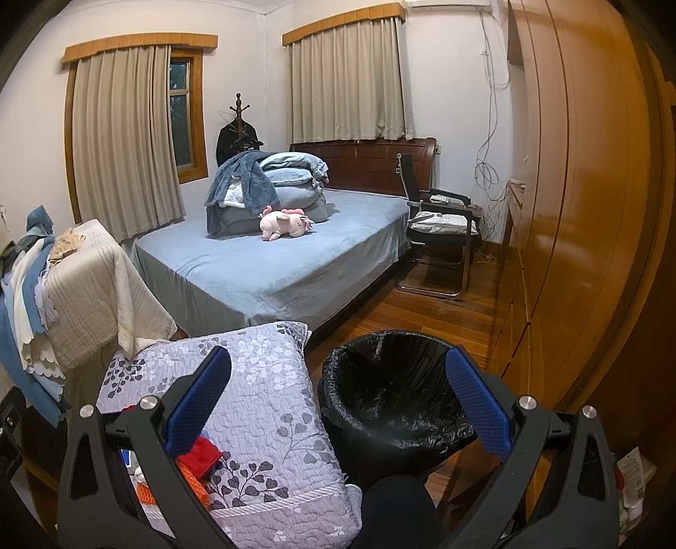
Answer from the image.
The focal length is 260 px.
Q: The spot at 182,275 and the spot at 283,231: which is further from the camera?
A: The spot at 283,231.
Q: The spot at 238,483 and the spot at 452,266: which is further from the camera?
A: The spot at 452,266.
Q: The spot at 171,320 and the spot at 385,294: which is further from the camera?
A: The spot at 385,294.
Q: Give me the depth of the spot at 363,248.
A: 1.47 metres.
